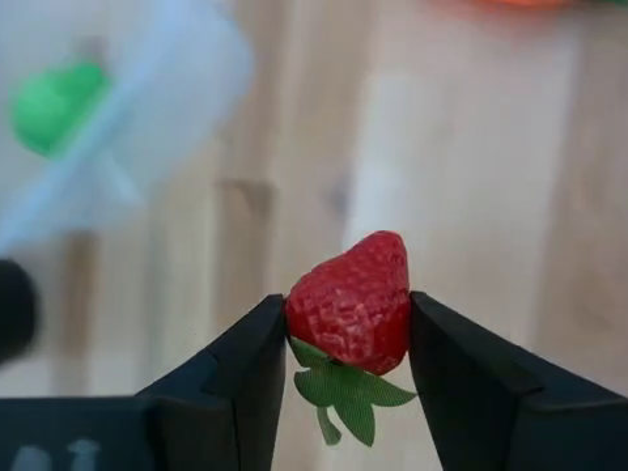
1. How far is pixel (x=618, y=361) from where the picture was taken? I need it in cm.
17.2 cm or so.
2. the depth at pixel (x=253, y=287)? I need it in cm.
Roughly 23.4 cm from the viewpoint.
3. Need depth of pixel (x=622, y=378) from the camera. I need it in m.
Roughly 0.172 m.
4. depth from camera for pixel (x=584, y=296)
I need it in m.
The depth is 0.175 m.
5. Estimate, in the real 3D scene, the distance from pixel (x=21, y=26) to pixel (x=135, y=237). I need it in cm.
Around 17.9 cm, point to point.
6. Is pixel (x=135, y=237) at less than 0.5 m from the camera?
yes
